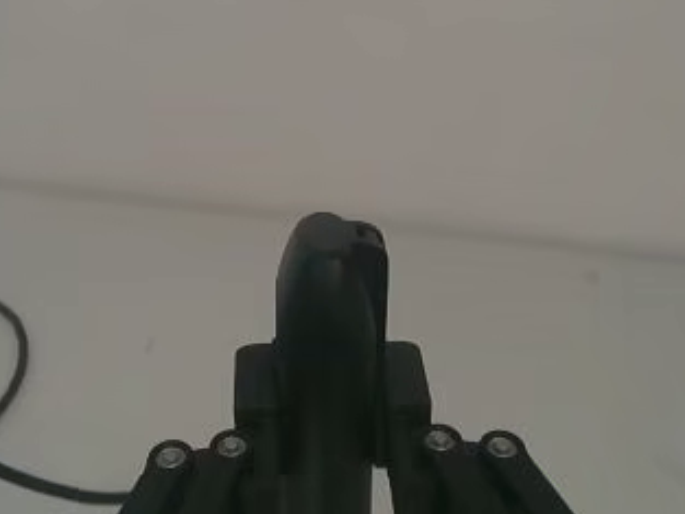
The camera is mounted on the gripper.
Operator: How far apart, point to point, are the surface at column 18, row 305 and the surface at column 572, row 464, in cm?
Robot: approx. 32.1 cm
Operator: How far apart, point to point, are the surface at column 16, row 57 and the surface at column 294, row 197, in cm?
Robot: approx. 22.7 cm
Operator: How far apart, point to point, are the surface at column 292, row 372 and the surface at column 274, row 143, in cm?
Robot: approx. 47.1 cm
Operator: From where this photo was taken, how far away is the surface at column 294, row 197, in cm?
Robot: approx. 63.2 cm
